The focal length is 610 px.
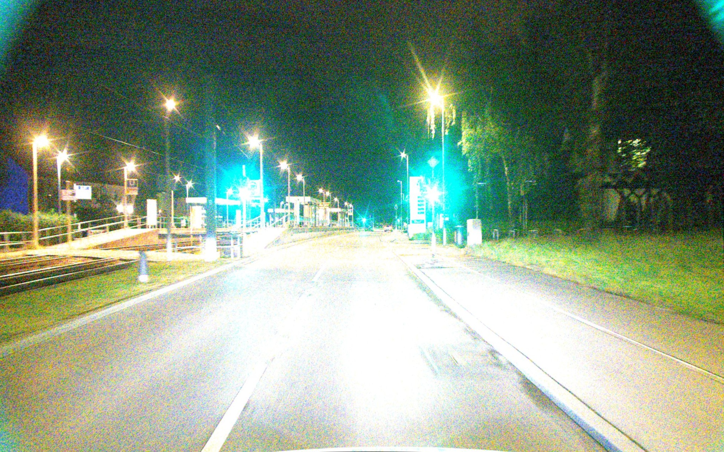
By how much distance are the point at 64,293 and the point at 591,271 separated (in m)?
10.5

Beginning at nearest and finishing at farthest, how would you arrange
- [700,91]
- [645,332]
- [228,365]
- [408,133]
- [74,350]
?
[228,365]
[74,350]
[645,332]
[700,91]
[408,133]

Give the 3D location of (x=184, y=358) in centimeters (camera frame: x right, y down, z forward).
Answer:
(-197, 139, 652)

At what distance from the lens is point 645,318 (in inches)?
344

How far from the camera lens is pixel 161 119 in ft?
64.7

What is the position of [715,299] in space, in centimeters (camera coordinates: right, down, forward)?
(495, 105, 867)

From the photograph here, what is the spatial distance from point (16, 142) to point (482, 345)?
7342cm

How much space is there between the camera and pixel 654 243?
1335cm

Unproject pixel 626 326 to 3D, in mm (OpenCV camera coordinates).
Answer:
(3441, 1325, 8096)

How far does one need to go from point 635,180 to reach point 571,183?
2688 cm

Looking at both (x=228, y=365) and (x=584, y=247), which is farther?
(x=584, y=247)

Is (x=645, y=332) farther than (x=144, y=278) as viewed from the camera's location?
No

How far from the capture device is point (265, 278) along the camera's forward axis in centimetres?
1506

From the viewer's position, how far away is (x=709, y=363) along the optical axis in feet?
19.6

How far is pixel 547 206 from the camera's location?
51.7 m

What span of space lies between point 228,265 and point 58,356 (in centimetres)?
1211

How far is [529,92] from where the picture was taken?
107ft

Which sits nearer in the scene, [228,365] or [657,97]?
[228,365]

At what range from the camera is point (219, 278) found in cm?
1502

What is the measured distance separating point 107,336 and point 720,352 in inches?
279

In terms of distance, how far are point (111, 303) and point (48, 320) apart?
1.61 meters

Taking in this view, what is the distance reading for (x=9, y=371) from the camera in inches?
230

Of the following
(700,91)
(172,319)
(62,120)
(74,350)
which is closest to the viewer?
(74,350)
